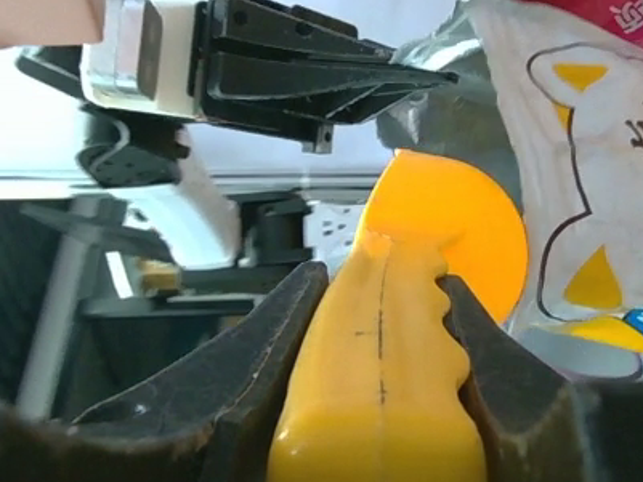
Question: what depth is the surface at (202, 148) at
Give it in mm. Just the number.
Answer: 951

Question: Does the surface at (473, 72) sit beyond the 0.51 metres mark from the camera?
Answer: no

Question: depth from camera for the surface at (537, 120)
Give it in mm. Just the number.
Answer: 221

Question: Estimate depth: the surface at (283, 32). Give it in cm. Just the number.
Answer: 34.7

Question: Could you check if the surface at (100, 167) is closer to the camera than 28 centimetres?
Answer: no

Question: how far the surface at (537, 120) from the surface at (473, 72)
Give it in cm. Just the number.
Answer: 12.7

